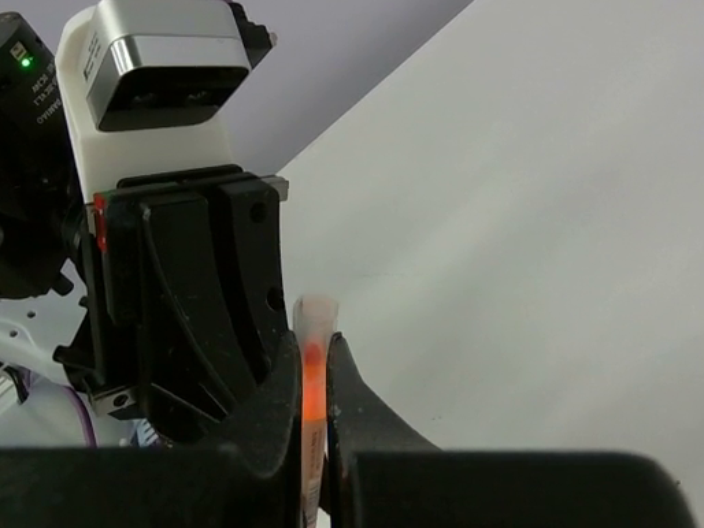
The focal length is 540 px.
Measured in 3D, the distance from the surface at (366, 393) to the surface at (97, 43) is 12.2 centimeters.
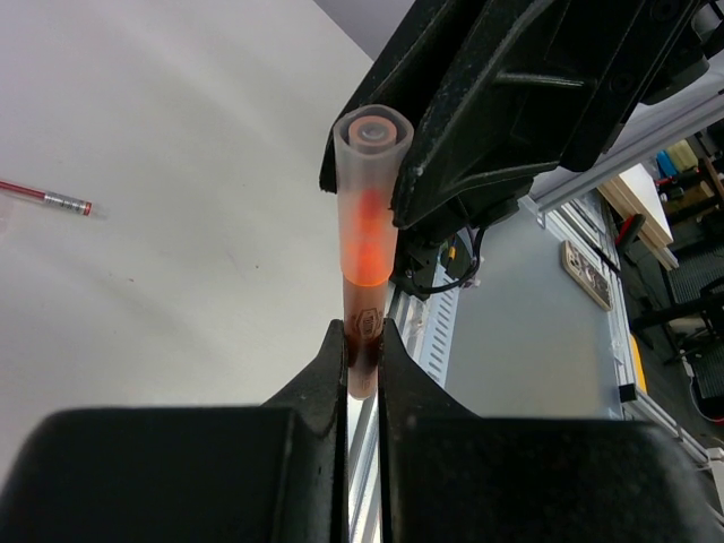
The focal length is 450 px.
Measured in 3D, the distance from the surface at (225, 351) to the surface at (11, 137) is 19.5 centimeters.
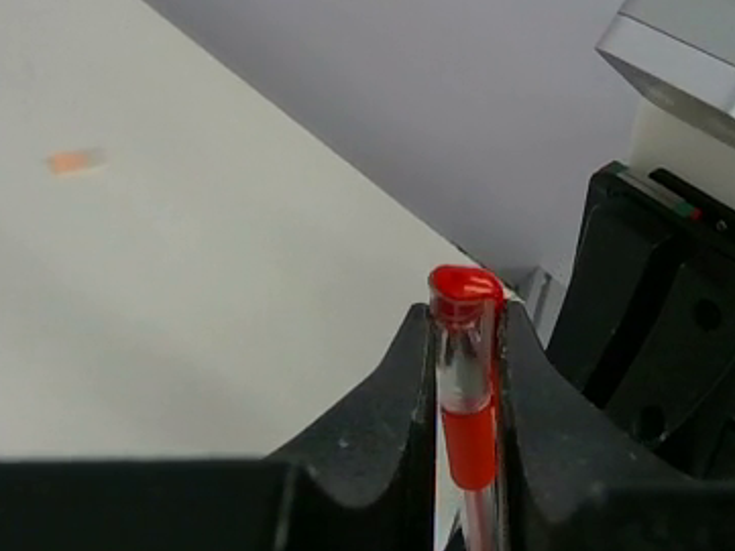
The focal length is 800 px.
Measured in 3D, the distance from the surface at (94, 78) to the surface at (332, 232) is 22.1 centimeters.
